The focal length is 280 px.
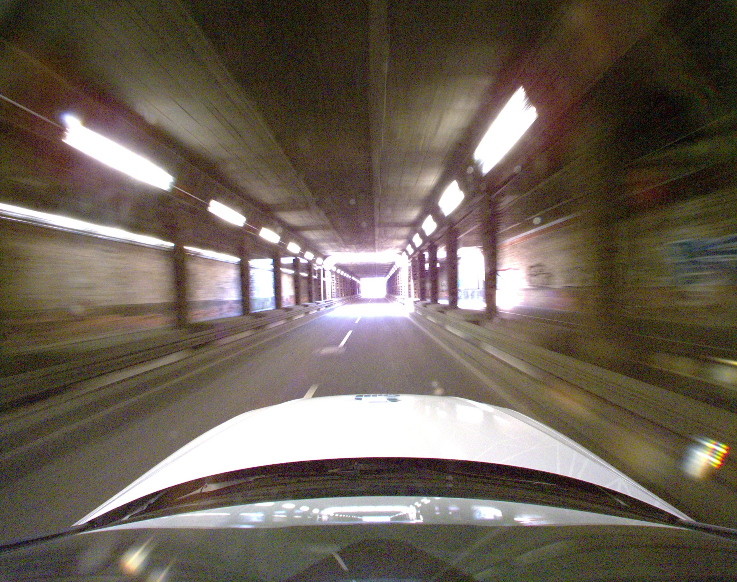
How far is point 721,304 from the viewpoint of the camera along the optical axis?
706 centimetres

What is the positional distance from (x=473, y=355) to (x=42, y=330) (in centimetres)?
1323

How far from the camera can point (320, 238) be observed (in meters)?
16.3

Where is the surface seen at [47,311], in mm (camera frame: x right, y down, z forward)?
(-10793, 727, 9133)

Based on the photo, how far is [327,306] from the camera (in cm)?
2486

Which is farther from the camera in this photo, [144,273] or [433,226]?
[144,273]

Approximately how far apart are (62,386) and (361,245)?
54.8 feet

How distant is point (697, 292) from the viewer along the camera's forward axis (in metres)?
7.56

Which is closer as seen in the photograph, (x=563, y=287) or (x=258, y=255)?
(x=563, y=287)

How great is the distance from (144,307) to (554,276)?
1990 cm

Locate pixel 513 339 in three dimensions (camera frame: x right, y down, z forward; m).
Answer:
(2.37, 0.84, 4.66)

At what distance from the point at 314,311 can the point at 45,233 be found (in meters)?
12.5

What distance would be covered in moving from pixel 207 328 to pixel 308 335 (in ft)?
11.2

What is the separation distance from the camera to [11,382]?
3267mm

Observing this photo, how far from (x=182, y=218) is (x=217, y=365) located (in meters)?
3.71

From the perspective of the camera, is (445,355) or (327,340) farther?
(327,340)

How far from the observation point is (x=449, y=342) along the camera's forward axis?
746 cm

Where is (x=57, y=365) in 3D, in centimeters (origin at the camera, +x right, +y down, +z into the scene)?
(-484, 115, 422)

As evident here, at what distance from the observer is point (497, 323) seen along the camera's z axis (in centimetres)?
563

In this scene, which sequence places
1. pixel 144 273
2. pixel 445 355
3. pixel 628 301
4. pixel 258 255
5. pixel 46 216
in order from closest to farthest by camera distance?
pixel 628 301 < pixel 445 355 < pixel 46 216 < pixel 144 273 < pixel 258 255

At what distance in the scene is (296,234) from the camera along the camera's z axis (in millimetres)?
14953

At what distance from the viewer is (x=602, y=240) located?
3.26 meters

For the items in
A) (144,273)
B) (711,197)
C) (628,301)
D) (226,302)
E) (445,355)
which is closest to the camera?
(628,301)
